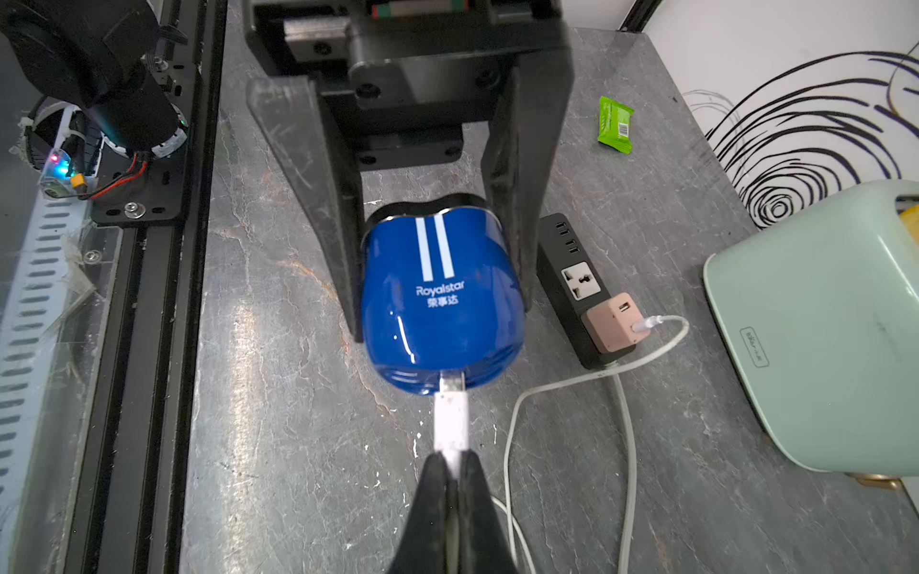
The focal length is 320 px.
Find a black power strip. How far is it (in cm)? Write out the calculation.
Position in the image: (572, 283)
Endpoints: (551, 302), (600, 278)
Size in the image = √((600 - 551)² + (302 - 278)²) = 55 px
Actual size ≈ 5.7 cm
Depth = focal length · actual size / size in the image = 320 · 5.7 / 55 = 33.2 cm
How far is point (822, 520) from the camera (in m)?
0.33
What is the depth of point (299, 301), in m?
0.31
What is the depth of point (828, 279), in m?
0.28
